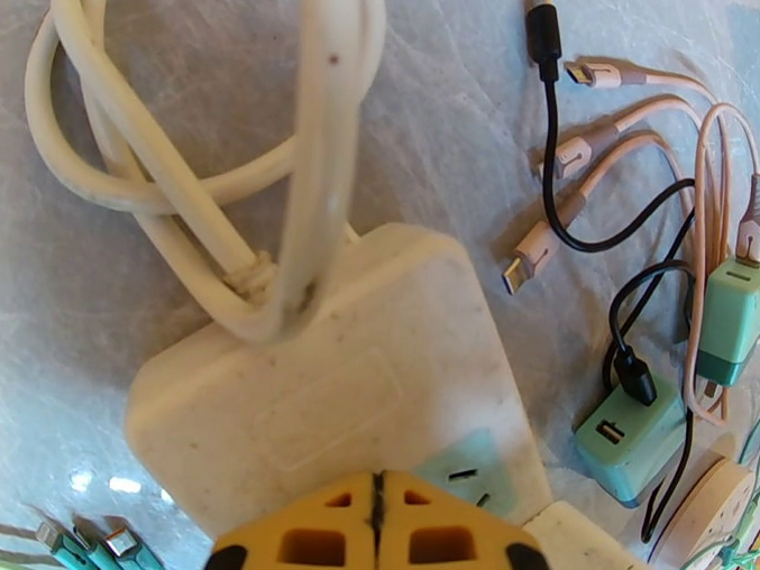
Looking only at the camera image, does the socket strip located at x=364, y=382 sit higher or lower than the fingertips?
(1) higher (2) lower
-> (1) higher
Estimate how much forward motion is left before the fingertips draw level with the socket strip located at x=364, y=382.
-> 0.7 cm
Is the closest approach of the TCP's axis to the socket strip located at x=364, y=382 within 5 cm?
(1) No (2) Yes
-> (2) Yes
